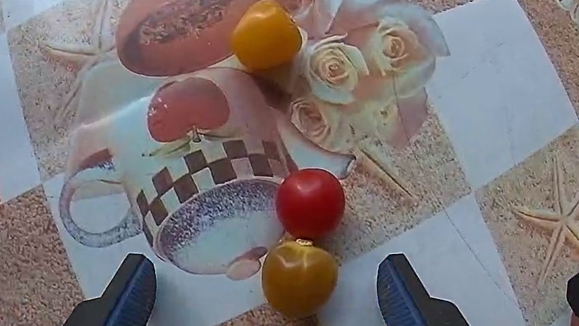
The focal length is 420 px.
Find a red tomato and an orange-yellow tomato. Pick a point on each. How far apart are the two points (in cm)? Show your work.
Red tomato: pixel (309, 203), depth ≈ 11.2 cm
Orange-yellow tomato: pixel (300, 277), depth ≈ 10.7 cm
Gap in the image plane ≈ 2.0 cm
Depth gap = 11.2 - 10.7 = 0.5 cm
Total distance = √(gap in the image plane² + depth gap²) = √(2.0² + 0.5²) = 2.1 cm
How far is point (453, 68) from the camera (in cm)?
13.9
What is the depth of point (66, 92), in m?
0.132
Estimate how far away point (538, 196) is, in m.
0.131
